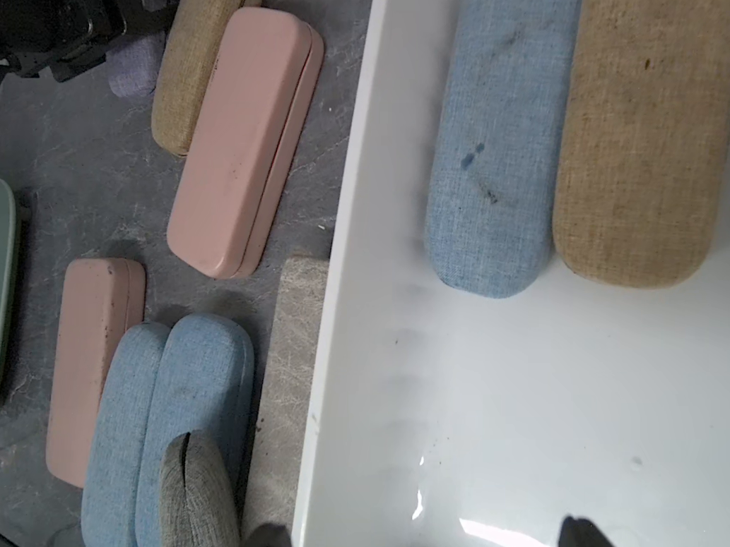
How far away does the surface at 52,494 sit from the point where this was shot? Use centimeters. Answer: 46.4 centimeters
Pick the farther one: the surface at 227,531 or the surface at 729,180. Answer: The surface at 227,531
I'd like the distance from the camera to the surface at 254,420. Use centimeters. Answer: 32.7 centimeters
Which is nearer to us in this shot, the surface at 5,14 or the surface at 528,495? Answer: The surface at 528,495
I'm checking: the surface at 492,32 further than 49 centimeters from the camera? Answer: No
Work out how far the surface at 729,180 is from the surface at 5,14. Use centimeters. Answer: 40.7 centimeters
